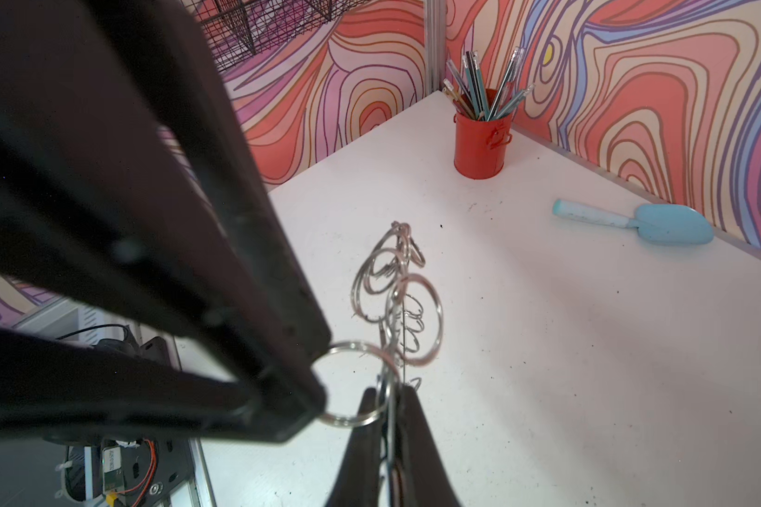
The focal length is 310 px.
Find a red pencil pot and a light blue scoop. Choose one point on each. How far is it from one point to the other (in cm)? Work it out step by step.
Red pencil pot: pixel (483, 138), depth ≈ 51.3 cm
Light blue scoop: pixel (669, 225), depth ≈ 45.2 cm
Offset in the image plane ≈ 28.5 cm
Depth offset = 51.3 − 45.2 = 6.1 cm
Straight-line distance = √(offset in the image plane² + depth offset²) = √(28.5² + 6.1²) = 29.1 cm
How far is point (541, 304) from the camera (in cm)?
42.3
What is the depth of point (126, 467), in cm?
36.5
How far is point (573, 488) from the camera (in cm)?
31.0
